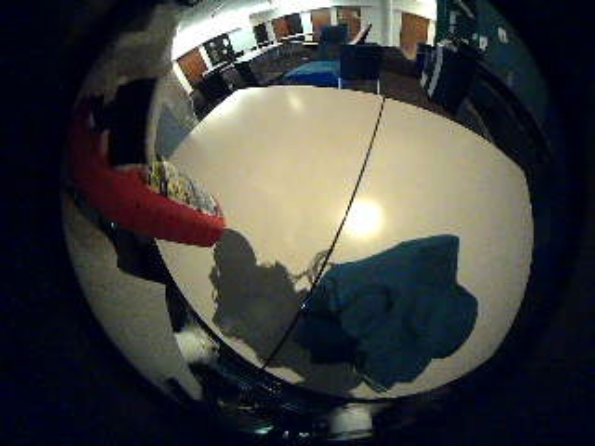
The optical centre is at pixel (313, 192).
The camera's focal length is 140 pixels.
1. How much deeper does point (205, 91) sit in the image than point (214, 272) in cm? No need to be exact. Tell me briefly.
122cm, approximately.
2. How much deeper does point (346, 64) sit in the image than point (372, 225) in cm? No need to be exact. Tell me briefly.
79cm, approximately.
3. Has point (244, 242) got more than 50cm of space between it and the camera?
no
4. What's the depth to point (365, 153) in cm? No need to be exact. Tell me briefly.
I'd say 31cm.
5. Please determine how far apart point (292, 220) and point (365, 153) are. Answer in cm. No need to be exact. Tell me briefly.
About 22cm apart.
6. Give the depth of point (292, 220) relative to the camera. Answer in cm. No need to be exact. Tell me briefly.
About 25cm.
